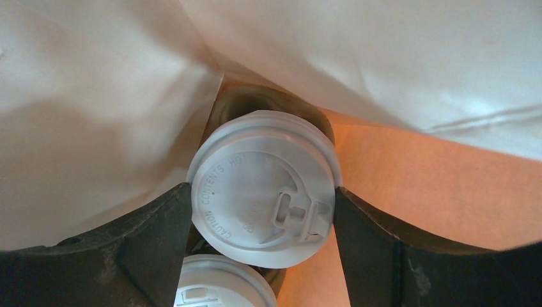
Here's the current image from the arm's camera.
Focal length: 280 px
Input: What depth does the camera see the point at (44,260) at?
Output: About 2 in
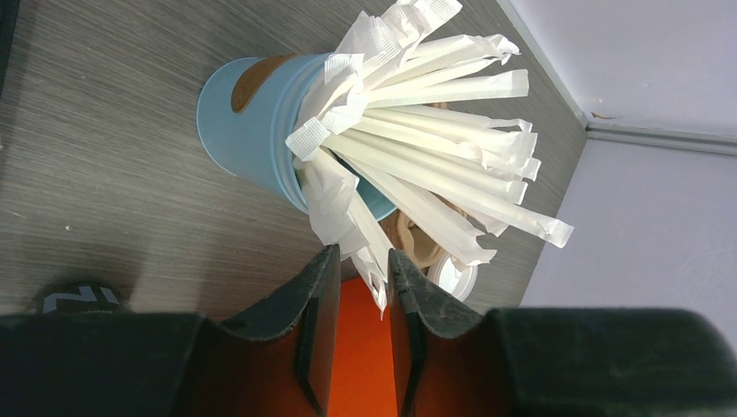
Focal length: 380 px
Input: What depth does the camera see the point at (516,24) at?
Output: About 22 in
